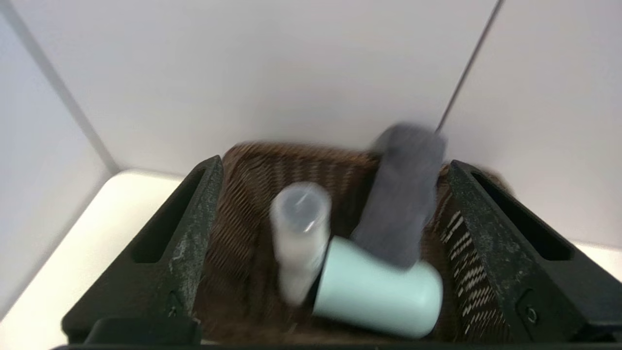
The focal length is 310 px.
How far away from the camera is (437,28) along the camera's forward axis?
0.235m

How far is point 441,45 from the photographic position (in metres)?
0.245

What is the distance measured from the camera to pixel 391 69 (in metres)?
0.269

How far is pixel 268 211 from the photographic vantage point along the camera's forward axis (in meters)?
0.380

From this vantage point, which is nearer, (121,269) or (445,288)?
(121,269)

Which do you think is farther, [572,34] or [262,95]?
[262,95]

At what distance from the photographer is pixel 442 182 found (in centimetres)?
34.4

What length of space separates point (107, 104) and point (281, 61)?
0.721 ft

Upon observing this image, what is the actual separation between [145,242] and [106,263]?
34.9 centimetres

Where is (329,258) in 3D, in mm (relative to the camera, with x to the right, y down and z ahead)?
(17, 74, 285)

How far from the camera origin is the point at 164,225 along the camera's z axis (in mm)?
86

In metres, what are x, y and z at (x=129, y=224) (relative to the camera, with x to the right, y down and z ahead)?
(-0.228, 0.060, 0.393)

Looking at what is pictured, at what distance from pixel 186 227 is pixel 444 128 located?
11.36 inches

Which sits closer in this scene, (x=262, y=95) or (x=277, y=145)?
(x=262, y=95)

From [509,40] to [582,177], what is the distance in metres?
0.196

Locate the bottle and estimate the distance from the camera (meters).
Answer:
[299, 228], 0.234 meters

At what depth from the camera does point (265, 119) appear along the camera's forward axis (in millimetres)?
336

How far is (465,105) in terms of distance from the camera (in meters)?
0.287
